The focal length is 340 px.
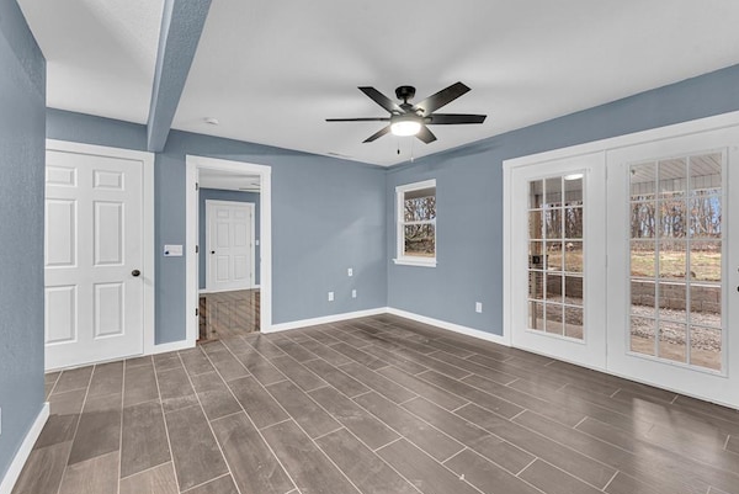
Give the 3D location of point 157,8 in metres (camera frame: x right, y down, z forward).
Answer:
(-1.19, -1.34, 1.93)

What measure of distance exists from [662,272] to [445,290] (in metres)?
2.42

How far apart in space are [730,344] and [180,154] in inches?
211

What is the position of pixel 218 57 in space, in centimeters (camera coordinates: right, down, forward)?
(-104, -131, 238)

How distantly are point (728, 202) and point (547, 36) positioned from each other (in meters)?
1.87

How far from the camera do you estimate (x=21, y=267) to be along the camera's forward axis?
79.4 inches

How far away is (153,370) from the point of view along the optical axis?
337cm

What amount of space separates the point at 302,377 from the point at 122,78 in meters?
2.88

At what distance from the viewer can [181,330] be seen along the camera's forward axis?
157 inches

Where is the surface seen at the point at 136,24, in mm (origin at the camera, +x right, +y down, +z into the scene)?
(-1395, -1337, 2073)

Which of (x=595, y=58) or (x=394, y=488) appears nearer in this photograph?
(x=394, y=488)

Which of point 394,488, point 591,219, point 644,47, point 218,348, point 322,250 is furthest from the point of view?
point 322,250

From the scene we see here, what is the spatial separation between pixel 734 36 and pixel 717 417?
2.54 meters

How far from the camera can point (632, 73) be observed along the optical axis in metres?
2.56

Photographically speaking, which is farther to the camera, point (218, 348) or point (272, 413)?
point (218, 348)

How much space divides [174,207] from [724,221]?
5.07 m

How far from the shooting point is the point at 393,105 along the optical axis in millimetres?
2582

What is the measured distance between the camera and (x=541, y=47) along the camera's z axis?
2.24 metres

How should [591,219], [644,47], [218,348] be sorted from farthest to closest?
[218,348]
[591,219]
[644,47]

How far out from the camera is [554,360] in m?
3.51

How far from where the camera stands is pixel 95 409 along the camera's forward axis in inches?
103

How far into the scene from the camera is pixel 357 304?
5481mm

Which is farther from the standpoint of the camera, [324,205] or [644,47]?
[324,205]
